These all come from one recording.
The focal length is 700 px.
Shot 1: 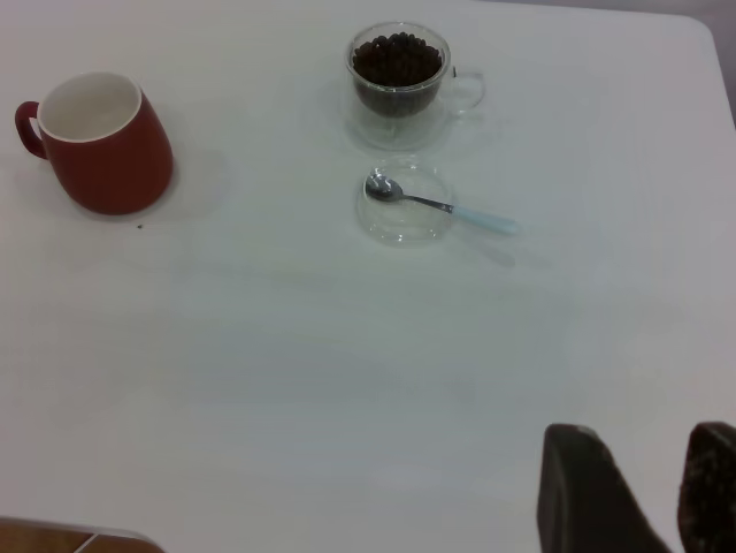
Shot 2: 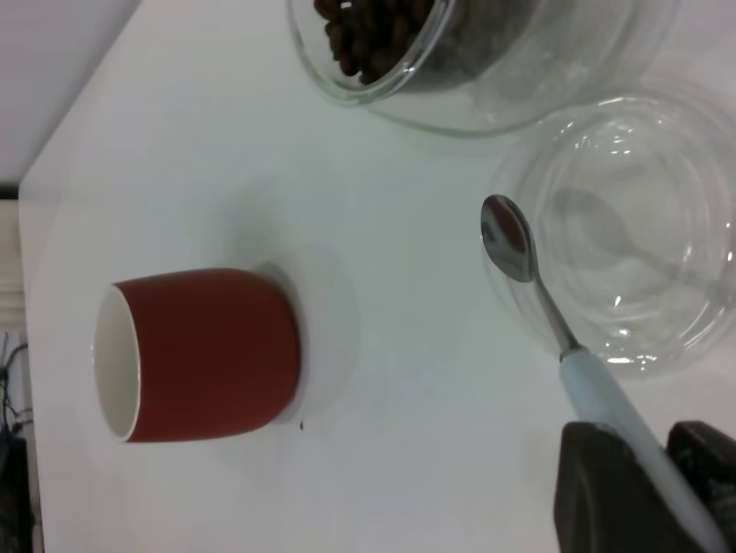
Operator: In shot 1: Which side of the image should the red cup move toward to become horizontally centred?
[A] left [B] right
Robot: B
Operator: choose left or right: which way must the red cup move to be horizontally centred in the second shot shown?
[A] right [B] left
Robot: A
